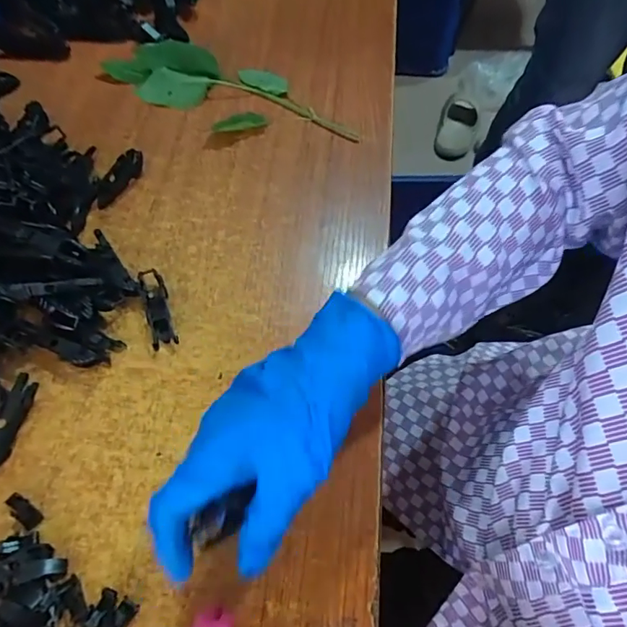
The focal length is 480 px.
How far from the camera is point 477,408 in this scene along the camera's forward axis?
409 mm

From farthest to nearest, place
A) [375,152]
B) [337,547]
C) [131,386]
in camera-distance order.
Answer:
[375,152]
[131,386]
[337,547]

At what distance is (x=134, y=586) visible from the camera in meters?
0.301

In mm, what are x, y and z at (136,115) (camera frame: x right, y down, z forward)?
(-192, -214, 535)

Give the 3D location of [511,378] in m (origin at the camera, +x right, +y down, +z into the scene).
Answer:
(0.178, 0.059, 0.419)

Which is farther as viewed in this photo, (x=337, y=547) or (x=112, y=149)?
(x=112, y=149)

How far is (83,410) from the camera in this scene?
0.364 meters

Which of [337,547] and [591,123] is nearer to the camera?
[591,123]

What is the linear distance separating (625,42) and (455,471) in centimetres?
73.4

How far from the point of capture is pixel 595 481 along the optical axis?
0.707ft

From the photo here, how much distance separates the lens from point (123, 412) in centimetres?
36.2

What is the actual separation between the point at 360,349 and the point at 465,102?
1.311m

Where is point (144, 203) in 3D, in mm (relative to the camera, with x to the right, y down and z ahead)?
(-163, -106, 473)

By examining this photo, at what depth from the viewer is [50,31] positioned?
611mm

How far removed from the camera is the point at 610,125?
0.869 ft

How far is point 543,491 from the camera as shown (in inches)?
10.92

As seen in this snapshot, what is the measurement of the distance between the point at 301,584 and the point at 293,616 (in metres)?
0.018

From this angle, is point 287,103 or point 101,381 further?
point 287,103

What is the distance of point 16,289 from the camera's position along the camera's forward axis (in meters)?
0.373

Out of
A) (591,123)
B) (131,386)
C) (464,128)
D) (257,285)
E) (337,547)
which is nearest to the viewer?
(591,123)

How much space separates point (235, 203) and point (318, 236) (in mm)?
89

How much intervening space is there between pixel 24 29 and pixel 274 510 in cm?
65.8

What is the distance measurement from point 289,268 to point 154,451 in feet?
0.615
